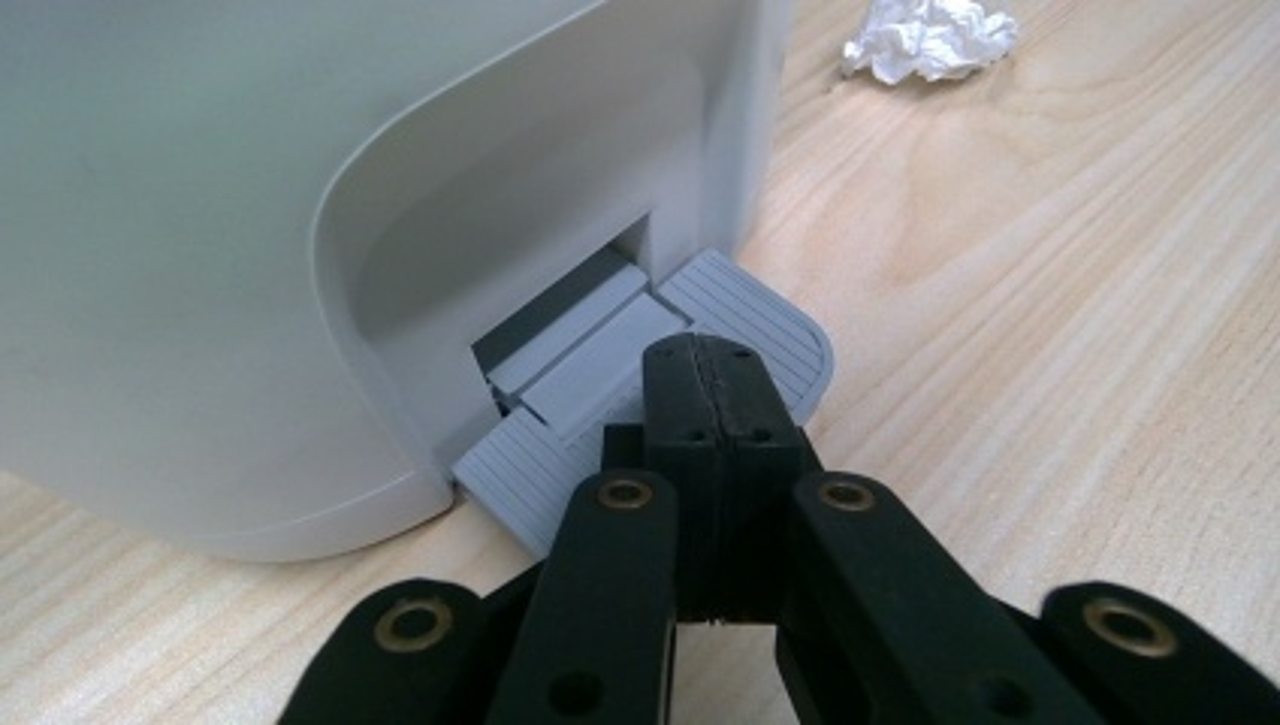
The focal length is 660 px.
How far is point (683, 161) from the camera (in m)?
0.116
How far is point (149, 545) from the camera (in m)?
0.122
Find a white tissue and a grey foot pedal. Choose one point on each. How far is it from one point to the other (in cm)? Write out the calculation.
White tissue: at (940, 37), depth ≈ 17.8 cm
Grey foot pedal: at (563, 373), depth ≈ 12.3 cm
Difference in the image plane ≈ 13.3 cm
Depth difference = 17.8 - 12.3 = 5.5 cm
Straight-line distance = √(difference in the image plane² + depth difference²) = √(13.3² + 5.5²) = 14.4 cm
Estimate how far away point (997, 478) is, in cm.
11.9
